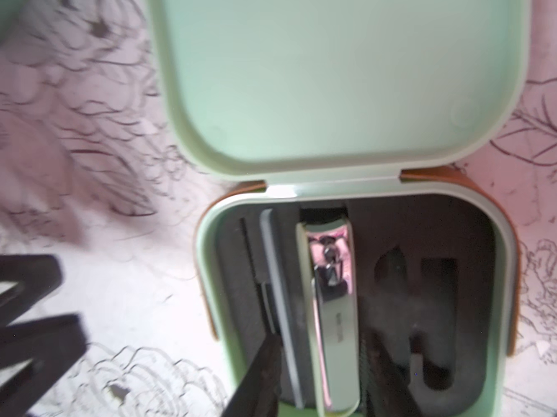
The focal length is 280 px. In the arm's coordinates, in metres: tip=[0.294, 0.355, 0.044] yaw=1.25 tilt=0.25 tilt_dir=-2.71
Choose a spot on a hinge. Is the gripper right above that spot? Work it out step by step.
Hinge: at (333, 183)
Going straight down, the gripper lands at: (326, 332)
Error right in the image ≈ 0.002 m
Error up in the image ≈ 0.052 m
Image right, in the arm's axes = (cos(yaw), sin(yaw)) = (cos(1.25), sin(1.25)) = (0.315, 0.949)
Image up, in the arm's axes = (-sin(yaw), cos(yaw)) = (-0.949, 0.315)
Move = error right · image right + error up · image up = 0.002 · (0.315, 0.949) + 0.052 · (-0.949, 0.315) = (-0.049, 0.018) m
Goal = tip + move = (0.294, 0.355) + (-0.049, 0.018) = (0.245, 0.373) m
Distance to move = √((-0.049)² + 0.018²) = 0.052 m
Lined up (within 0.02 m)? 0.052 ≥ 0.02, so no
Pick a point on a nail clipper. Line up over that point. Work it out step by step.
Nail clipper: at (331, 314)
Going straight down, the gripper lands at: (326, 332)
Error right in the image ≈ 0.002 m
Error up in the image ≈ 0.008 m
Image right, in the arm's axes = (cos(yaw), sin(yaw)) = (cos(1.25), sin(1.25)) = (0.315, 0.949)
Image up, in the arm's axes = (-sin(yaw), cos(yaw)) = (-0.949, 0.315)
Move = error right · image right + error up · image up = 0.002 · (0.315, 0.949) + 0.008 · (-0.949, 0.315) = (-0.007, 0.004) m
Goal = tip + move = (0.294, 0.355) + (-0.007, 0.004) = (0.287, 0.359) m
Distance to move = √((-0.007)² + 0.004²) = 0.008 m
Already lined up (within 0.02 m)? 0.008 < 0.02, so yes
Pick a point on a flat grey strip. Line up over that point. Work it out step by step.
Flat grey strip: at (276, 270)
Going straight down, the gripper lands at: (326, 332)
Error right in the image ≈ -0.019 m
Error up in the image ≈ 0.020 m
Image right, in the arm's axes = (cos(yaw), sin(yaw)) = (cos(1.25), sin(1.25)) = (0.315, 0.949)
Image up, in the arm's axes = (-sin(yaw), cos(yaw)) = (-0.949, 0.315)
Move = error right · image right + error up · image up = -0.019 · (0.315, 0.949) + 0.020 · (-0.949, 0.315) = (-0.025, -0.012) m
Goal = tip + move = (0.294, 0.355) + (-0.025, -0.012) = (0.269, 0.343) m
Distance to move = √((-0.025)² + (-0.012)²) = 0.028 m
Already lined up (within 0.02 m)? 0.028 ≥ 0.02, so no
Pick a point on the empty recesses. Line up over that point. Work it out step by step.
Empty recesses: at (438, 292)
Going straight down, the gripper lands at: (326, 332)
Error right in the image ≈ 0.039 m
Error up in the image ≈ 0.015 m
Image right, in the arm's axes = (cos(yaw), sin(yaw)) = (cos(1.25), sin(1.25)) = (0.315, 0.949)
Image up, in the arm's axes = (-sin(yaw), cos(yaw)) = (-0.949, 0.315)
Move = error right · image right + error up · image up = 0.039 · (0.315, 0.949) + 0.015 · (-0.949, 0.315) = (-0.002, 0.042) m
Goal = tip + move = (0.294, 0.355) + (-0.002, 0.042) = (0.292, 0.397) m
Distance to move = √((-0.002)² + 0.042²) = 0.042 m
Already lined up (within 0.02 m)? 0.042 ≥ 0.02, so no
